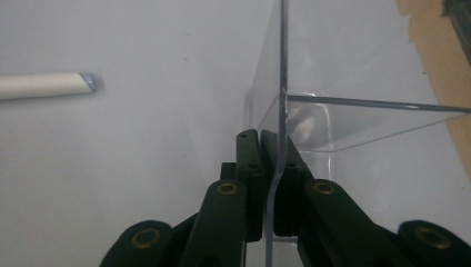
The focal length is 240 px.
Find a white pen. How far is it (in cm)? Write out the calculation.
Location: (44, 85)
Edges: (49, 74), (50, 96)
Apparent size = sqrt((50 - 49)**2 + (96 - 74)**2) = 22 px
True size ~ 1.2 cm
Depth = focal length * true size / apparent size = 240 * 1.2 / 22 = 13.1 cm
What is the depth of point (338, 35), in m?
0.210
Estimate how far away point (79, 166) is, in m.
0.139
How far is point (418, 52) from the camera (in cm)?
23.2
